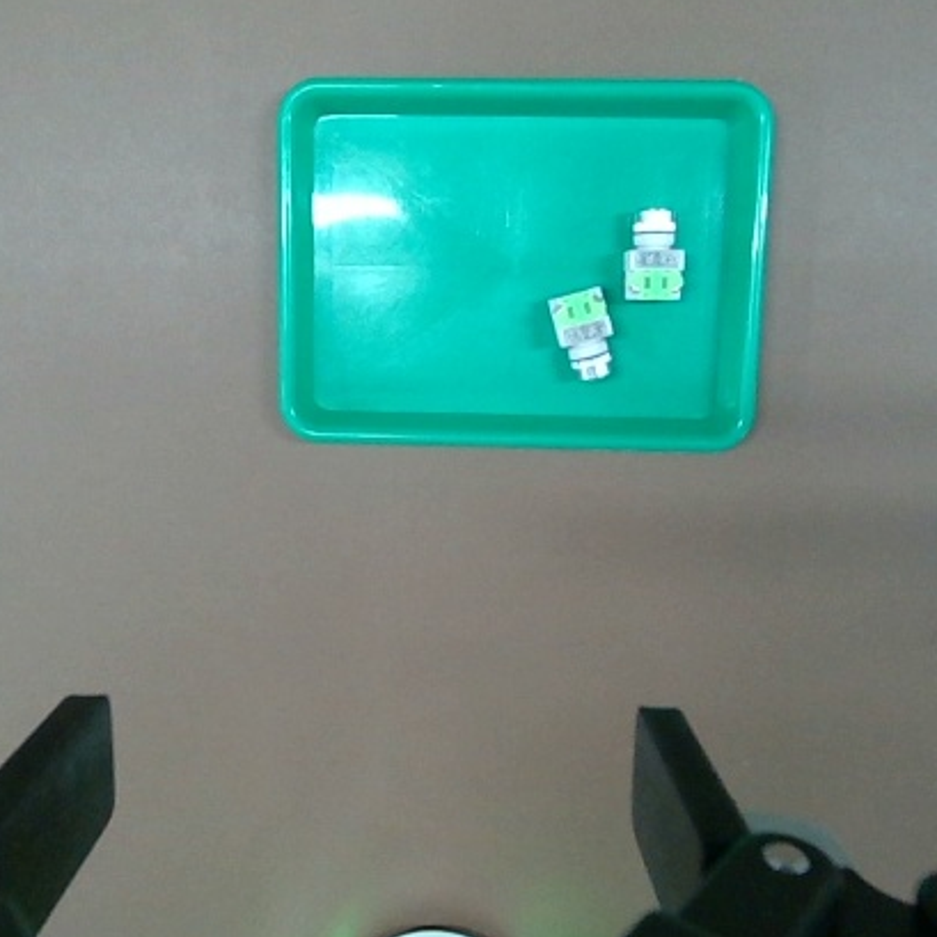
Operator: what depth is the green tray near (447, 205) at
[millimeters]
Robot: 637
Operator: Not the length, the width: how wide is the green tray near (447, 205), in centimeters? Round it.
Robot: 34
